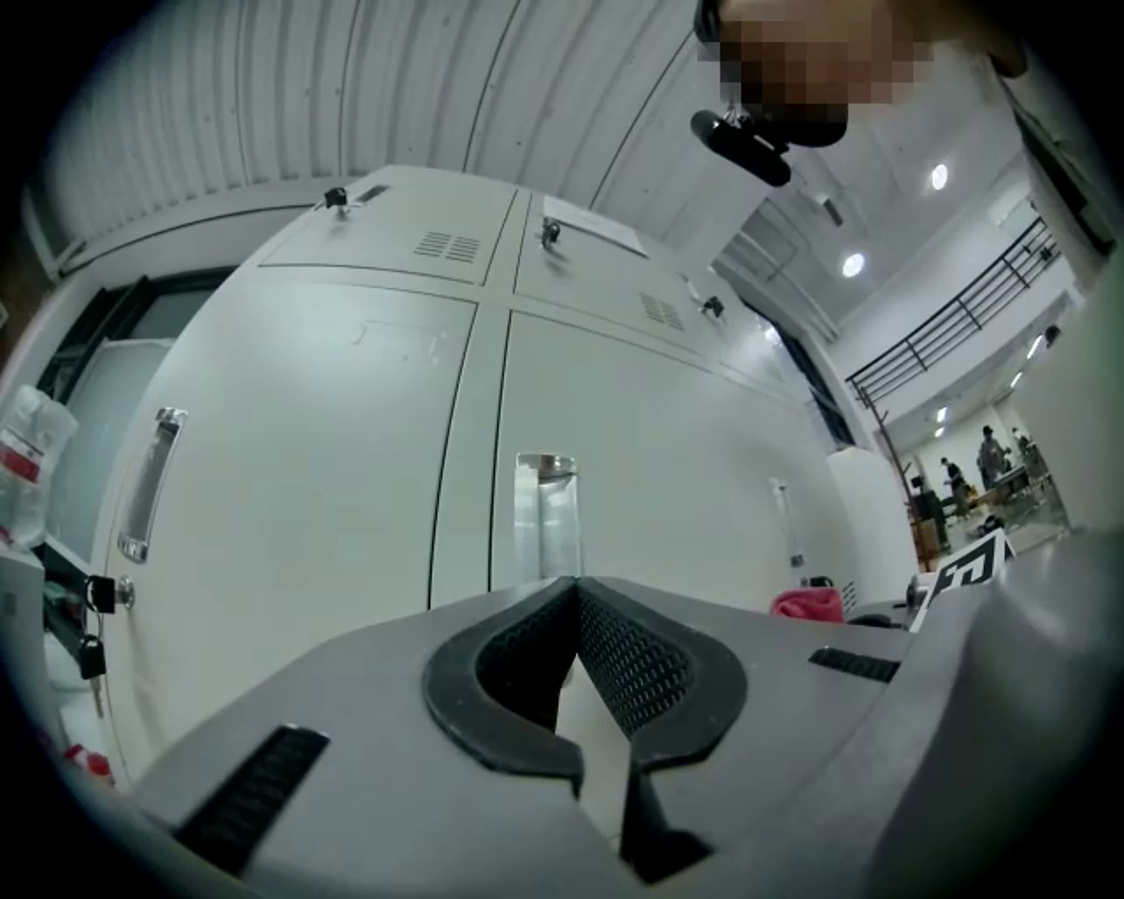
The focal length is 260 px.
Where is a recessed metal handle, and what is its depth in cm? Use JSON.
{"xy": [545, 511], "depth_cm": 16.0}
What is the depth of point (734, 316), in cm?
48.9
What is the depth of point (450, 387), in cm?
17.2
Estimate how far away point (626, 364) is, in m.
0.254
